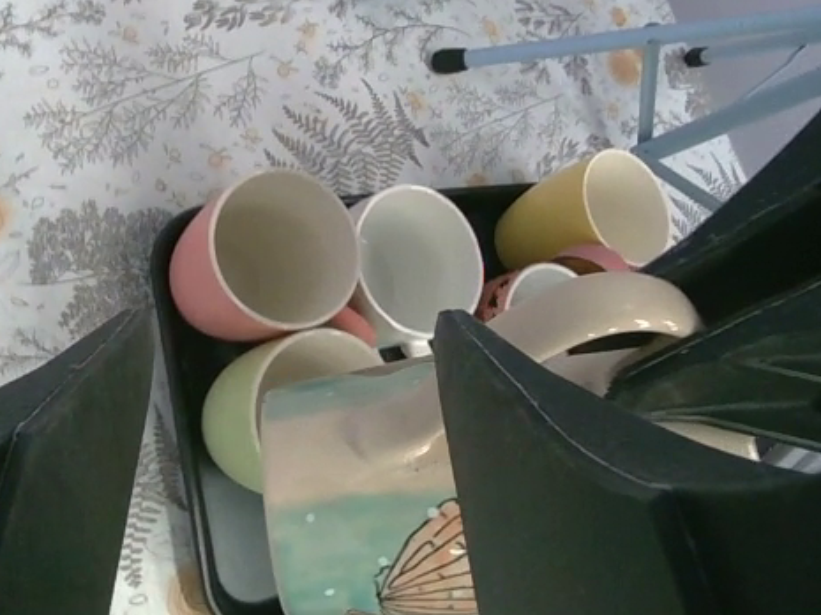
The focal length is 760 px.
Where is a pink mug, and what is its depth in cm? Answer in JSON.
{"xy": [265, 264], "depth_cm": 44.9}
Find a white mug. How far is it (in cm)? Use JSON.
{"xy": [417, 239], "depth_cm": 48.2}
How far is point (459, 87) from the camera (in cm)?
60.0
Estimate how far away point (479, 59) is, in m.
0.569
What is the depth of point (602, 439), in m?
0.082
